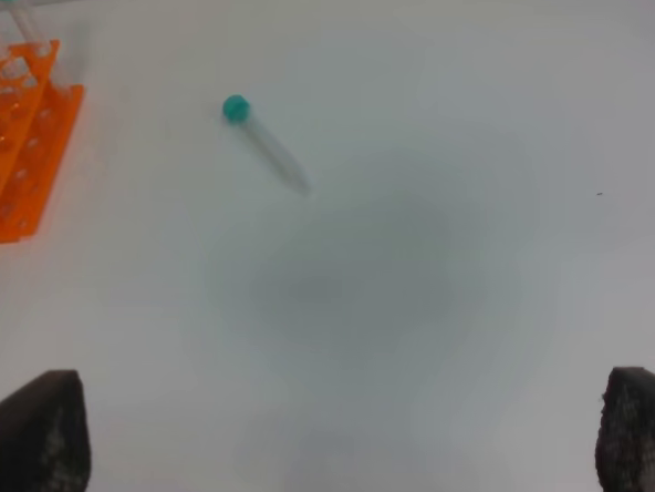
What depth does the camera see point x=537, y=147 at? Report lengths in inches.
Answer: 20.2 inches
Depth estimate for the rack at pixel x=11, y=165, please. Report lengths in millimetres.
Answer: 481 millimetres
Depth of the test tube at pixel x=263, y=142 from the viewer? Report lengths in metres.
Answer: 0.546 metres
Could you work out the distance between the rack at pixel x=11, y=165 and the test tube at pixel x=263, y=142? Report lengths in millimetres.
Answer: 186 millimetres
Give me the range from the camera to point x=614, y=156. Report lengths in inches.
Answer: 19.7 inches
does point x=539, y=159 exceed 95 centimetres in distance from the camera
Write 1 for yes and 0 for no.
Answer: 0
